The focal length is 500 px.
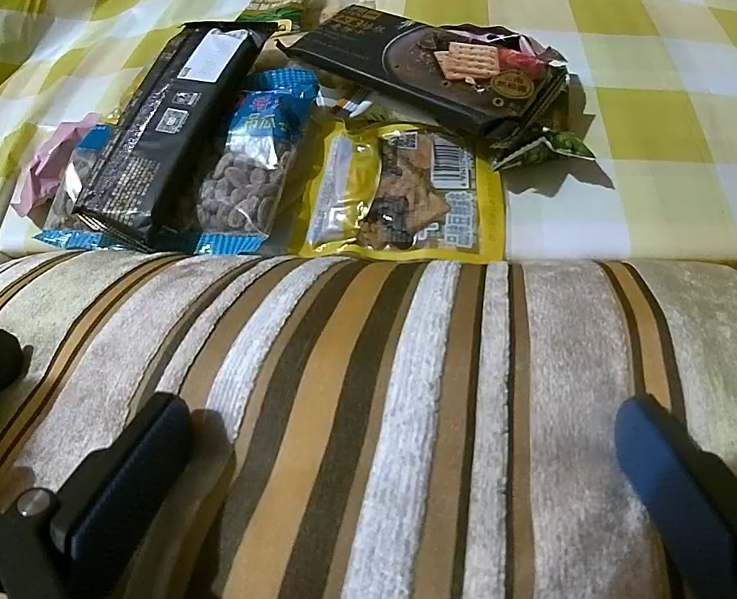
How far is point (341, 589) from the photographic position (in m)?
0.084

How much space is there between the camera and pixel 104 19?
0.387 metres

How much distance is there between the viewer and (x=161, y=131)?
20.8 cm

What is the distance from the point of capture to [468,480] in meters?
0.098

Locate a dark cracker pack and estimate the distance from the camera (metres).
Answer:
(437, 74), 0.194 metres

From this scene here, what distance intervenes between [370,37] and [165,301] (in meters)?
0.152

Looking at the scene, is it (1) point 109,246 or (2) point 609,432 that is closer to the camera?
(2) point 609,432

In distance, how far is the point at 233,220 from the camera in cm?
20.7

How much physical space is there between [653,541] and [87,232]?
0.265 metres

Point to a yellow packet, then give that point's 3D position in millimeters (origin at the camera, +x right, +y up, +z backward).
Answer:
(396,188), at (11, 46, -205)

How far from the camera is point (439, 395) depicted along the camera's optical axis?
0.113m

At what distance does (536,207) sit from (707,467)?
0.485 ft

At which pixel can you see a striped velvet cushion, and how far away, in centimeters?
(396, 399), 11.4 centimeters

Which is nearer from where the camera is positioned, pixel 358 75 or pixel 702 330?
pixel 702 330

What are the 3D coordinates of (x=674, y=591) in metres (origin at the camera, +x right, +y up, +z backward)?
(0.056, -0.057, -0.070)

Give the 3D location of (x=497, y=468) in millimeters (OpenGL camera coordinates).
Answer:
(27, -36, -100)

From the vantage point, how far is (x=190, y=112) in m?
0.208

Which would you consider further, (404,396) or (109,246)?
(109,246)

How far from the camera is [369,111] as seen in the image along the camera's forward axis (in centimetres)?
22.3

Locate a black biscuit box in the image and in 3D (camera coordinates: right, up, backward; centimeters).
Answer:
(169, 130), at (-9.2, 7.5, -20.7)

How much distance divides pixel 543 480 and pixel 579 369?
0.107 feet

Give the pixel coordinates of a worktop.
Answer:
[679,19]
